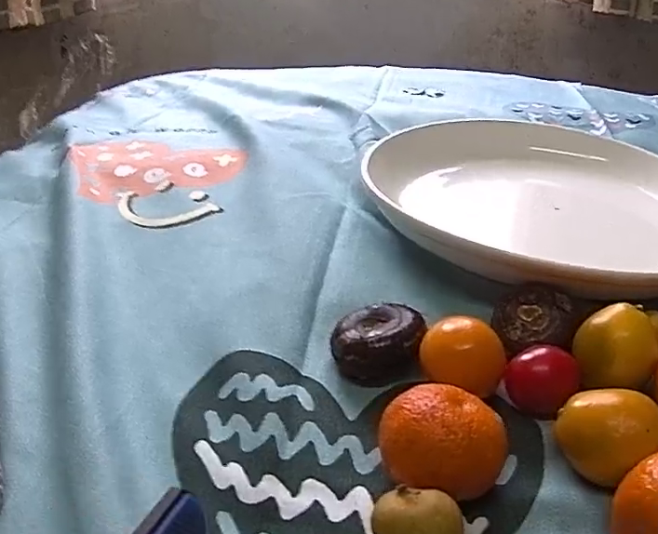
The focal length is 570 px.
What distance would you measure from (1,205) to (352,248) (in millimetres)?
271

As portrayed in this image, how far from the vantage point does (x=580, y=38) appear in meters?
1.091

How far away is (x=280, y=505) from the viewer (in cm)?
18.7

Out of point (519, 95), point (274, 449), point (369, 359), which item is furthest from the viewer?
point (519, 95)

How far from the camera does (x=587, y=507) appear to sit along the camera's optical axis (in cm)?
17.5

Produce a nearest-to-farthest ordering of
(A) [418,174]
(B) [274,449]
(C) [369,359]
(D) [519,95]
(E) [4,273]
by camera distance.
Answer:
1. (B) [274,449]
2. (C) [369,359]
3. (E) [4,273]
4. (A) [418,174]
5. (D) [519,95]

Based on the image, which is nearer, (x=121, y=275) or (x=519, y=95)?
(x=121, y=275)

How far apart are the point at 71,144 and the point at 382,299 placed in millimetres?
322

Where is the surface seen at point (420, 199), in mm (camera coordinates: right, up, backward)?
(60, 45, -377)

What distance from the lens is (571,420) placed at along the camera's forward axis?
0.605ft

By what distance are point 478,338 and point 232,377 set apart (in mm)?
106

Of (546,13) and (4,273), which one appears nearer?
(4,273)

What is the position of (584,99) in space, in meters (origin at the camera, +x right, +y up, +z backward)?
(0.291, 0.205, -0.606)

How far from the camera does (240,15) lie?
1.150m

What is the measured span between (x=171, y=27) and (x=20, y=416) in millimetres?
1141

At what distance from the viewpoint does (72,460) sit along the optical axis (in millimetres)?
197

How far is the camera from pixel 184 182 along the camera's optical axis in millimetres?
410

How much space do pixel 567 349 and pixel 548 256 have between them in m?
0.096

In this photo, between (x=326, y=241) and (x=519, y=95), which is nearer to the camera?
(x=326, y=241)

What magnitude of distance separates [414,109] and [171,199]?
277mm

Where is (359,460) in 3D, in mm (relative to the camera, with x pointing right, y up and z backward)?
(10, -70, -202)

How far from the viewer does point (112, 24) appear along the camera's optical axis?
1.164 meters

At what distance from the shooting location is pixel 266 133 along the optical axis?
0.477m
